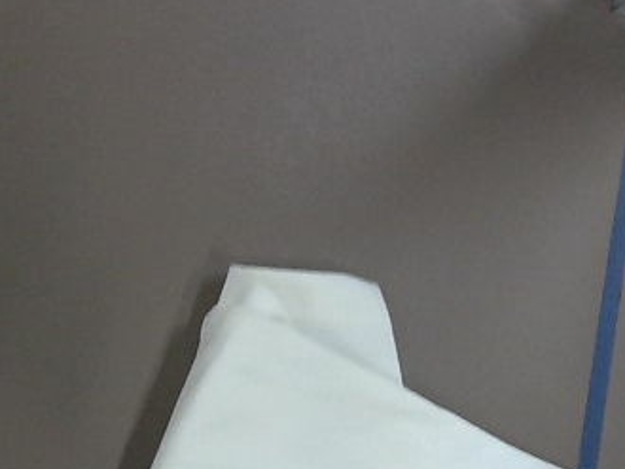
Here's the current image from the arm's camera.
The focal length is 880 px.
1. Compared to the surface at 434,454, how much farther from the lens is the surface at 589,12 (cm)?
Roughly 10.8cm.
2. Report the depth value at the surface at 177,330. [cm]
It's about 27.5cm away.
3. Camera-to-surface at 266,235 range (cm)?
Roughly 30.0cm.
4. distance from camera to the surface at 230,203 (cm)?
The surface at 230,203 sits about 29.7cm away.
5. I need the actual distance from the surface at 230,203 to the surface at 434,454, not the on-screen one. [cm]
approx 11.4cm
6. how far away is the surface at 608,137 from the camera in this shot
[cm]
Depth: 39.9cm.
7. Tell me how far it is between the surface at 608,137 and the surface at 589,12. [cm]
Estimated: 6.1cm.
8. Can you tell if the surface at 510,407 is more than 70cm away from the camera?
No.
